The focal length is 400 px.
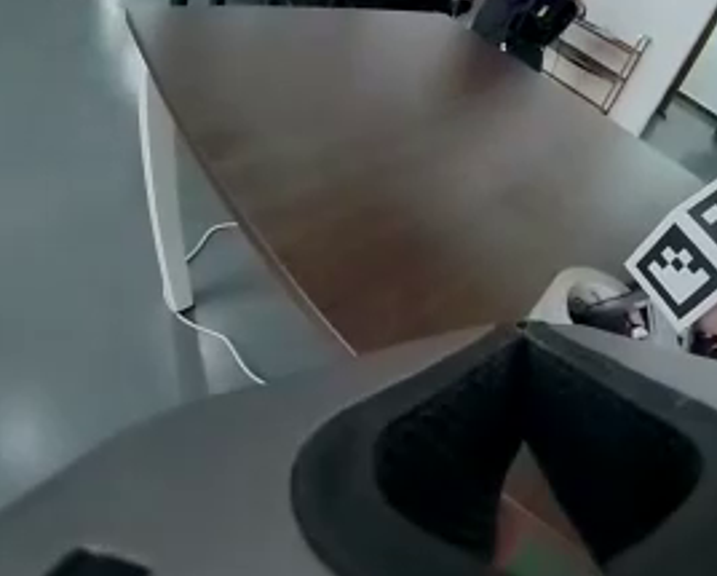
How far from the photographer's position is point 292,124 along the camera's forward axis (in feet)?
1.587

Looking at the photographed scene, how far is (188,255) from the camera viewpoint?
1.315m

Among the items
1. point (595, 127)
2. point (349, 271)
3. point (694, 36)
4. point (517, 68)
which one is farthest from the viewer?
point (694, 36)

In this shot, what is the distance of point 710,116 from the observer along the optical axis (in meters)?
3.374

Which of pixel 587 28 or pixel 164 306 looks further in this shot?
pixel 587 28

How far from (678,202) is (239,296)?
1.179 m

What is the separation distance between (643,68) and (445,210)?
2686 millimetres

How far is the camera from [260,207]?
400 mm

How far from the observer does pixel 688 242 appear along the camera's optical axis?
202 millimetres

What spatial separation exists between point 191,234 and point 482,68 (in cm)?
105.2

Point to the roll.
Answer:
[571, 298]

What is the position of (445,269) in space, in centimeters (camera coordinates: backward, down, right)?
(-39.9, -1.6, 8.3)

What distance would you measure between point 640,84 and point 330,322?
9.457ft

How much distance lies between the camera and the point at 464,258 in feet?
1.346

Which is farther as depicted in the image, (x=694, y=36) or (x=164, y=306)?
(x=694, y=36)

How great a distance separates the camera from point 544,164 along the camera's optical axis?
21.82 inches

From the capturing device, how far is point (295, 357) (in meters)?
1.219

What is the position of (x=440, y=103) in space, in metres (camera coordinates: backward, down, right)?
(-0.605, -0.295, 0.121)
